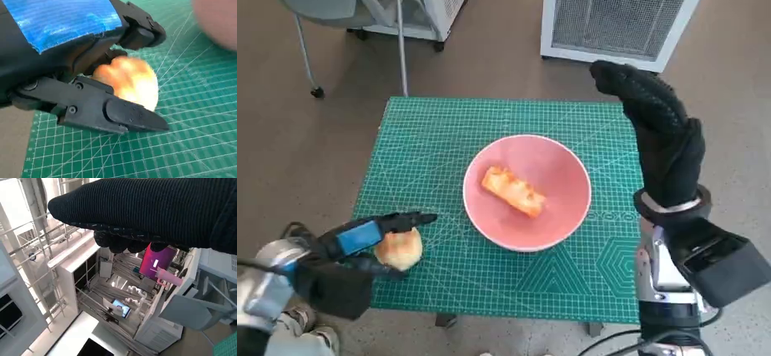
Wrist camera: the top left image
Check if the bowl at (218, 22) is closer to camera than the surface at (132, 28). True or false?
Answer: false
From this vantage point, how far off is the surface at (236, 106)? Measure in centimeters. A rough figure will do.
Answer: Depth: 15 centimeters.
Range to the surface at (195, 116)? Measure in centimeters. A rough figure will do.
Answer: Close to 15 centimeters.
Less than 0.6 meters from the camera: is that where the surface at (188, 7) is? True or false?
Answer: true
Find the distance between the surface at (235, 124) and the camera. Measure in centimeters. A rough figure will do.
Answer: Roughly 14 centimeters from the viewpoint.
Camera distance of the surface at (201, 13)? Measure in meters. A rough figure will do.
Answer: That's 0.19 meters.
